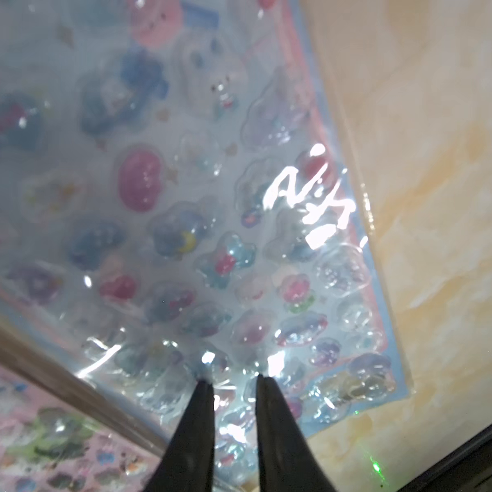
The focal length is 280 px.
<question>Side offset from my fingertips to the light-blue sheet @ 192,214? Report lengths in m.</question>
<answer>0.012 left</answer>
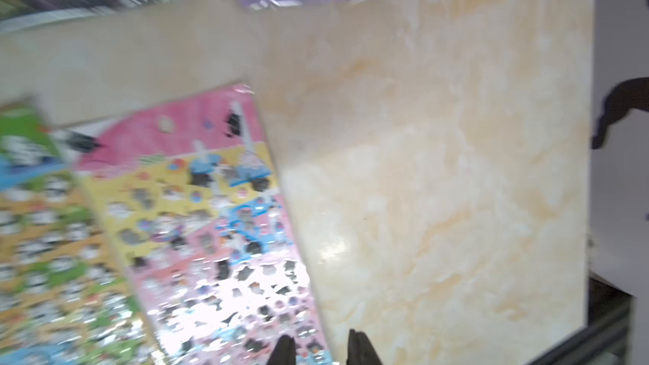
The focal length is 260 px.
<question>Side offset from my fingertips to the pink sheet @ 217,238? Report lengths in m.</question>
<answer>0.067 left</answer>
